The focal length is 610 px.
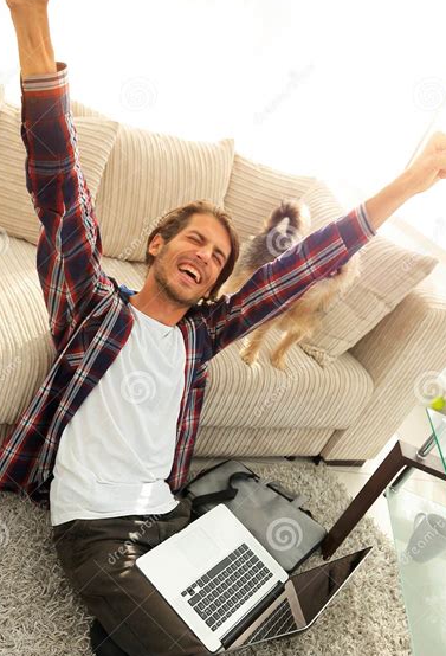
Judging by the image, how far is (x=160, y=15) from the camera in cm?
238

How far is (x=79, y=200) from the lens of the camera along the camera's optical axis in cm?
128

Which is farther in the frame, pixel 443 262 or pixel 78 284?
pixel 443 262

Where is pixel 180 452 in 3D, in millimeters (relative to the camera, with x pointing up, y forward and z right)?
(-340, 1649, -116)

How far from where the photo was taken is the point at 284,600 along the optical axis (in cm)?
147

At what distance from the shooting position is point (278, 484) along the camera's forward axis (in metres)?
1.88

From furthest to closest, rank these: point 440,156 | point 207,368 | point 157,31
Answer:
point 157,31 → point 207,368 → point 440,156

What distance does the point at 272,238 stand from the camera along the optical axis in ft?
6.67

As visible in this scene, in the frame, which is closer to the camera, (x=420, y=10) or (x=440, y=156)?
(x=440, y=156)

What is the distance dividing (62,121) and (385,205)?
77 cm

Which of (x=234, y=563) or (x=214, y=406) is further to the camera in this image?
(x=214, y=406)

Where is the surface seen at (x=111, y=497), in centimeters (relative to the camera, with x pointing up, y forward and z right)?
(-39, 139, -26)

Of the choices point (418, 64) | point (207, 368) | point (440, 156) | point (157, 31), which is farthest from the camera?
point (418, 64)

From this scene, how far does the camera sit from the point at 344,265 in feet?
6.29

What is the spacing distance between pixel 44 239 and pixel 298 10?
1.83 m

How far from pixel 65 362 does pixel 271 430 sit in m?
0.85

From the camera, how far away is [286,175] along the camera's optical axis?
235 centimetres

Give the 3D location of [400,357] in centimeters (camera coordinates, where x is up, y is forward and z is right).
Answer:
(-10, 208, 60)

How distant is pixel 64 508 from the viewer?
138cm

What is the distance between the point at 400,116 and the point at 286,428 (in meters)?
1.85

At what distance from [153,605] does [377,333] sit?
1.25m

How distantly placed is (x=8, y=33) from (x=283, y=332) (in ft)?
4.92

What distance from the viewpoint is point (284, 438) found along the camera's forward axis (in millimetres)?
2095
